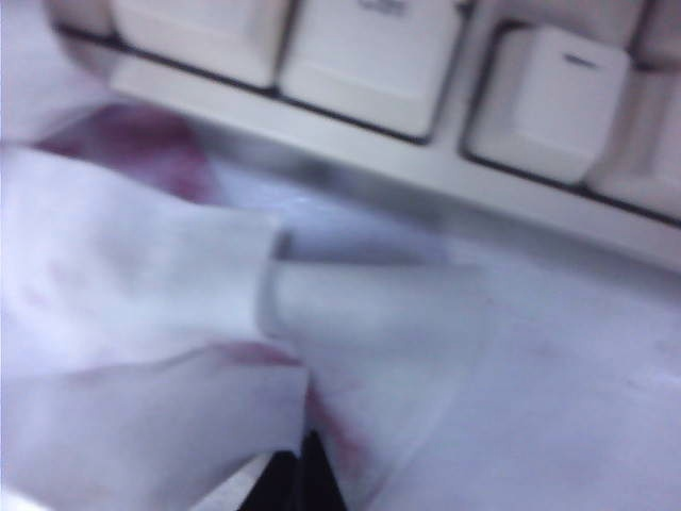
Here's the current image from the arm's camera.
(1) Camera distance of the spot at pixel <596, 253> (mm)? A rough figure will do.
Solution: 100 mm
(2) Tell me how far into the scene the wet wipes @ <138, 318> sits, measured from the camera. Measure in mm. A rough figure will do.
Solution: 98 mm
(3) Please report the distance between the lens and the spot at pixel <117, 355>. Measure in mm. A rough figure will do.
Solution: 102 mm
(4) Camera distance of the spot at pixel <553, 379> (mm)? A rough figure will do.
Solution: 101 mm
(5) What distance separates the spot at pixel <39, 317> from the camera (mm)? A rough figure will do.
Solution: 99 mm
(6) Work out how far the spot at pixel <149, 192> is from the camera's viewpoint. Measure in mm. A rough figure will do.
Solution: 101 mm
(7) distance from camera to the spot at pixel <45, 400> (mm)? A rough figure will do.
Solution: 101 mm
(8) Please give distance of the wet wipes @ <138, 318> from the spot at pixel <596, 253>. Measure in mm. A rough figure will do.
Solution: 94 mm
